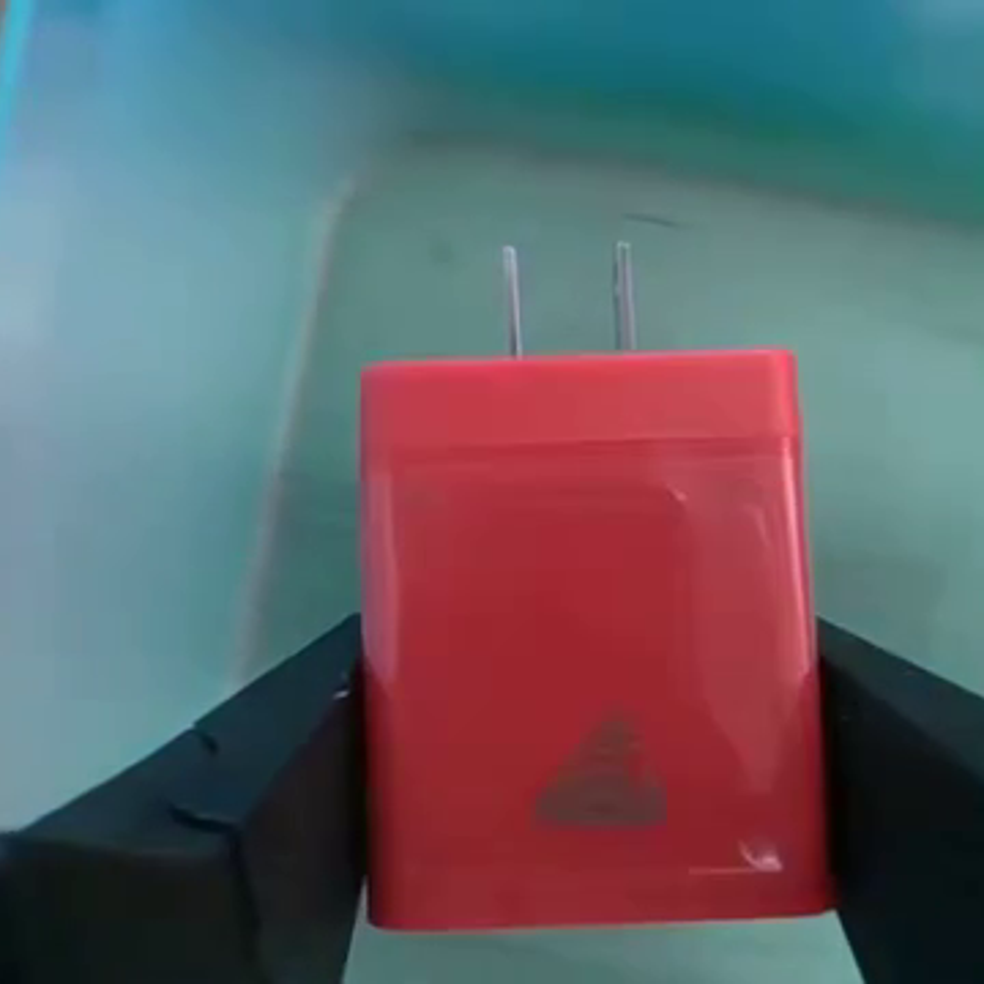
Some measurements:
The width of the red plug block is 4.2 cm.
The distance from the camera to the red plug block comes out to 8.2 cm.
